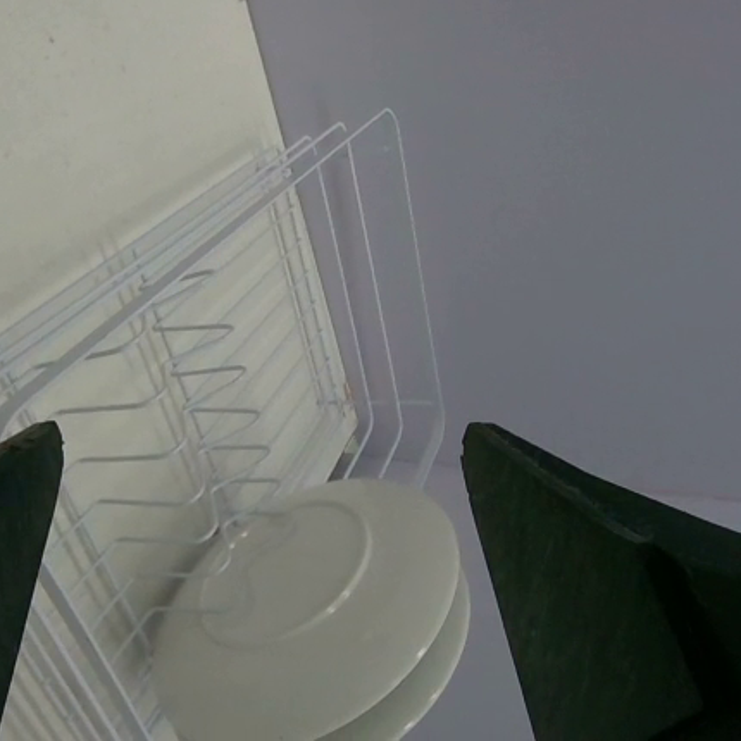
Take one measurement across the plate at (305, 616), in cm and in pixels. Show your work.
Physical size ≈ 18.6 cm
Edge pixels: (164, 708), (451, 524)
Size in pixels = √((451 − 164)² + (708 − 524)²) = 341 px
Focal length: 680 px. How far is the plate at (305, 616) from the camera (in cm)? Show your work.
Depth = focal length × physical size / size in pixels = 680 × 18.6 / 341 = 37.1 cm
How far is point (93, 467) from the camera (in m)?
0.403
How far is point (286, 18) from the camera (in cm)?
52.4
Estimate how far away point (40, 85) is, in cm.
36.1
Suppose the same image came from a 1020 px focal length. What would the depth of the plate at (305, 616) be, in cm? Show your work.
Depth = focal length × physical size / size in pixels = 1020 × 18.6 / 341 = 55.6 cm
